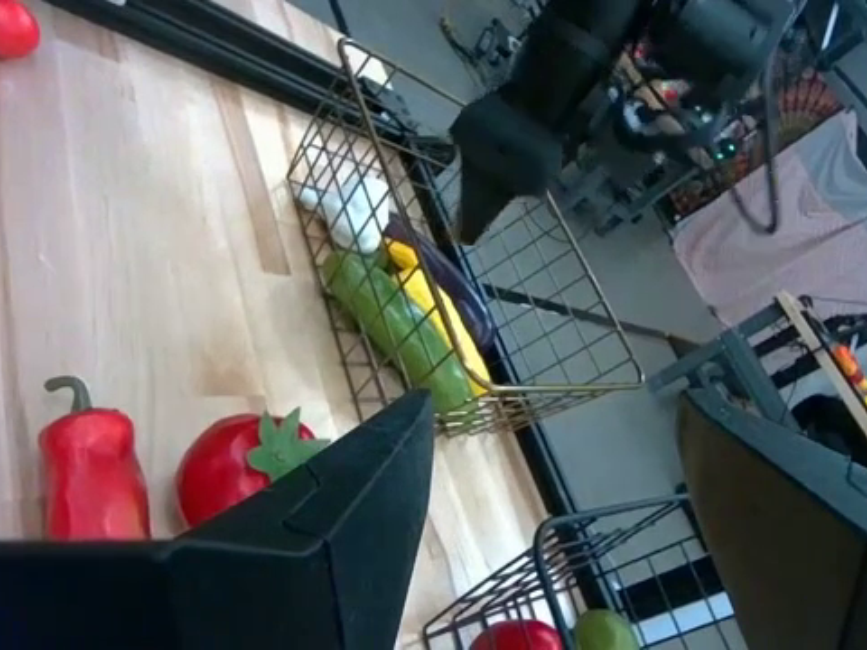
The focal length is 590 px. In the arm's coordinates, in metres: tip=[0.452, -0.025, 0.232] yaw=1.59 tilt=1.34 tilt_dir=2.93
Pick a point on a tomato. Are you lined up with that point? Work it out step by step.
Tomato: at (2, 29)
Where the gripper would land, going straight down: below the image
Error right in the image ≈ -0.217 m
Error up in the image ≈ 0.283 m
Image right, in the arm's axes = (cos(yaw), sin(yaw)) = (cos(1.59), sin(1.59)) = (-0.019, 1.000)
Image up, in the arm's axes = (-sin(yaw), cos(yaw)) = (-1.000, -0.019)
Move = error right × image right + error up × image up = -0.217 × (-0.019, 1.000) + 0.283 × (-1.000, -0.019) = (-0.279, -0.222) m
Target = tip + move = (0.452, -0.025) + (-0.279, -0.222) = (0.173, -0.247) m
Distance to move = √((-0.279)² + (-0.222)²) = 0.357 m
Lined up (within 0.02 m)? 0.357 ≥ 0.02, so no
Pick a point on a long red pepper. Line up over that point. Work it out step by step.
Long red pepper: at (94, 479)
Where the gripper would land, going straight down: below the image
Error right in the image ≈ -0.051 m
Error up in the image ≈ 0.066 m
Image right, in the arm's axes = (cos(yaw), sin(yaw)) = (cos(1.59), sin(1.59)) = (-0.019, 1.000)
Image up, in the arm's axes = (-sin(yaw), cos(yaw)) = (-1.000, -0.019)
Move = error right × image right + error up × image up = -0.051 × (-0.019, 1.000) + 0.066 × (-1.000, -0.019) = (-0.065, -0.052) m
Target = tip + move = (0.452, -0.025) + (-0.065, -0.052) = (0.387, -0.077) m
Distance to move = √((-0.065)² + (-0.052)²) = 0.083 m
Lined up before moving (within 0.02 m)? 0.083 ≥ 0.02, so no
